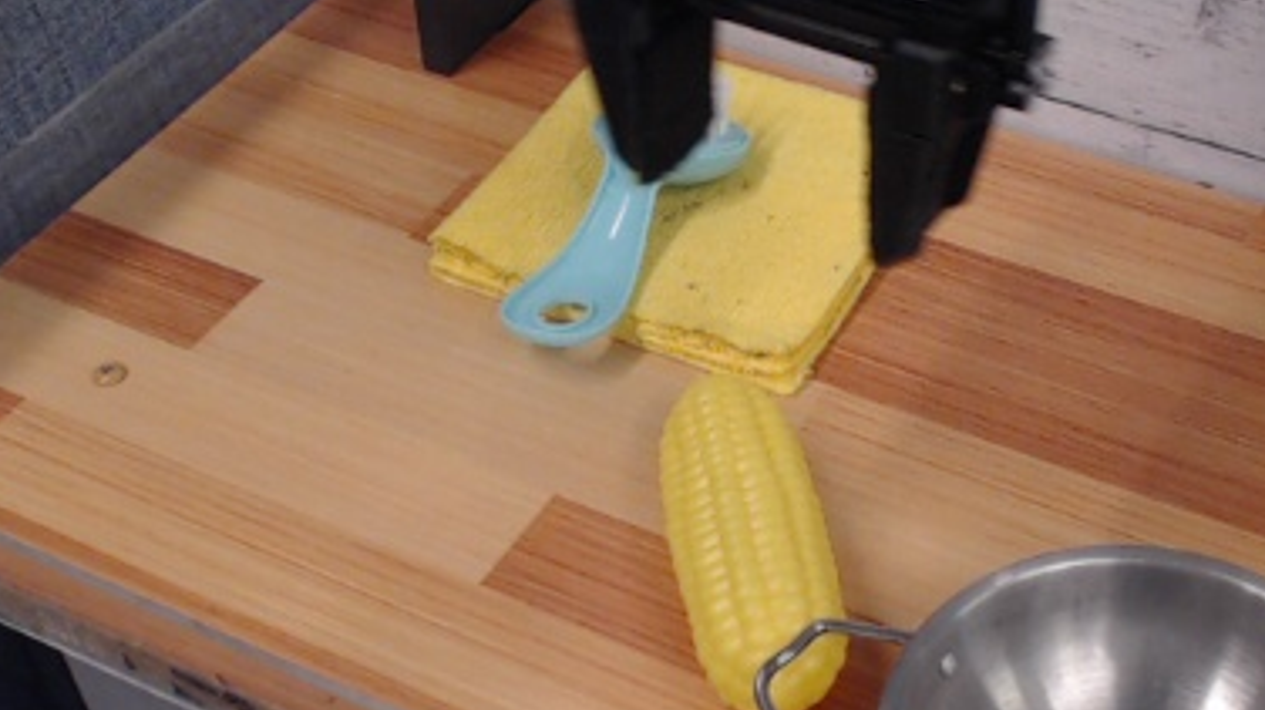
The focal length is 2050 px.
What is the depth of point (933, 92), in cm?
35.0
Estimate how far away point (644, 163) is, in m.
0.403
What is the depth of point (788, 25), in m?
0.371
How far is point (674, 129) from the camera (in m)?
0.409
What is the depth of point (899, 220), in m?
0.374
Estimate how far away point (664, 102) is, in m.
0.402
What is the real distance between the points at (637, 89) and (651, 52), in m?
0.007
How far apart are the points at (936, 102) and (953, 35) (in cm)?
1.2
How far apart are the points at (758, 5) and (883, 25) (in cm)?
2.6
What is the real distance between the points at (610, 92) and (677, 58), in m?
0.017
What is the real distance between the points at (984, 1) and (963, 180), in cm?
4.8
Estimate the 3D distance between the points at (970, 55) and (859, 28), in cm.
2.3
